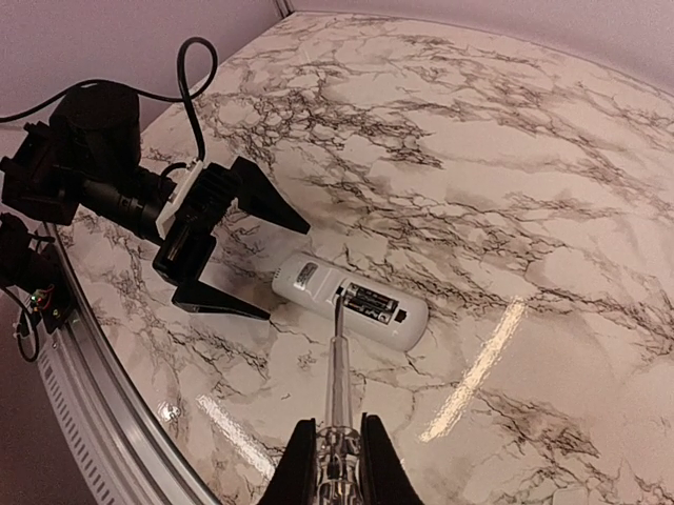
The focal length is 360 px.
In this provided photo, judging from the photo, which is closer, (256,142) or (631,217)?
(631,217)

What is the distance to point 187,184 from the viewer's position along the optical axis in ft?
0.66

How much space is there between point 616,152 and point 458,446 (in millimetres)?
351

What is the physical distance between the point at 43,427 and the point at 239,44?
85.4cm

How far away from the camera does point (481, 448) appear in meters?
0.22

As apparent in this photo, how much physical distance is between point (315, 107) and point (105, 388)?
1.473 feet

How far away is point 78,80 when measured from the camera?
52.5 centimetres

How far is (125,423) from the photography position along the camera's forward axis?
30.7cm

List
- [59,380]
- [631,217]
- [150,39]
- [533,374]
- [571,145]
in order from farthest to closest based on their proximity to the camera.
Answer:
1. [150,39]
2. [59,380]
3. [571,145]
4. [631,217]
5. [533,374]

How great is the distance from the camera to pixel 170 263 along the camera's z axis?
10.25 inches

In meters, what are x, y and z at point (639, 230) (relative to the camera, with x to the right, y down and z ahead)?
(0.299, -0.019, 0.260)

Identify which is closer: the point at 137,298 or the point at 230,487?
the point at 230,487

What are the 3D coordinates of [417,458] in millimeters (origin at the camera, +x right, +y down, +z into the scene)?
(65, 153, 232)

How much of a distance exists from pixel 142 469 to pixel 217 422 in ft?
0.34

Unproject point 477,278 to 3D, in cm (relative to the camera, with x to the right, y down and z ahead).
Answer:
(12.6, 2.4, 29.2)

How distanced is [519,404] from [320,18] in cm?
77.1

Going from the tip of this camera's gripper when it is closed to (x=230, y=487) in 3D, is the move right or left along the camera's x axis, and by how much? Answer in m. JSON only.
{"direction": "left", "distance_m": 0.085}

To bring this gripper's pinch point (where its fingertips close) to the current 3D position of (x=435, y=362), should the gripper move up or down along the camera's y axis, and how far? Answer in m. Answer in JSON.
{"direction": "down", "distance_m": 0.036}

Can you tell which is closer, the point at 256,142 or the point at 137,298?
the point at 137,298

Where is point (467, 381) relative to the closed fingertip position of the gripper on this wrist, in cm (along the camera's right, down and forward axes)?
(10.3, 4.9, 15.7)

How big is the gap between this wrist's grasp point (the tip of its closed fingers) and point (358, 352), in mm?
199

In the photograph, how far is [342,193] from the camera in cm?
38.3

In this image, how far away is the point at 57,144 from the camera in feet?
0.72

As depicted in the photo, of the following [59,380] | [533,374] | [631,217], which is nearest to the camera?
[533,374]

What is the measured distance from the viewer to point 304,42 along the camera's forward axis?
0.61m

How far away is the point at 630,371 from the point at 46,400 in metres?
0.64

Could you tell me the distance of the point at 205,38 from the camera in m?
0.70
